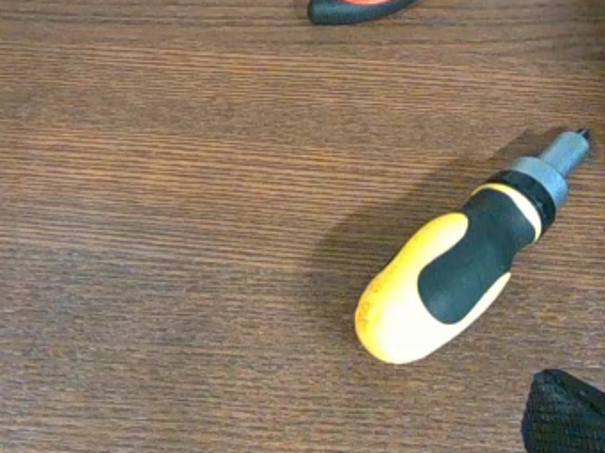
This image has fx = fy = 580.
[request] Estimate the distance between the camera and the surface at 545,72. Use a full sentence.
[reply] Seen from the camera, the surface at 545,72 lies at a depth of 24.0 cm.
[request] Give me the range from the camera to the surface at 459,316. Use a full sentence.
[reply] Measured from the camera, the surface at 459,316 is 16.7 cm away.
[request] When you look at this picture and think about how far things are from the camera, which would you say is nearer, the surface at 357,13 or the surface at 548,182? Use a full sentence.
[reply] Out of the surface at 357,13 and the surface at 548,182, closest to the camera is the surface at 548,182.
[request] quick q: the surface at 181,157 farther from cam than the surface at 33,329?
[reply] yep
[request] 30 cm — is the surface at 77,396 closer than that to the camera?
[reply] yep
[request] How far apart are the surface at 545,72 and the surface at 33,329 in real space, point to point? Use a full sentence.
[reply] The distance from the surface at 545,72 to the surface at 33,329 is 21.8 cm.
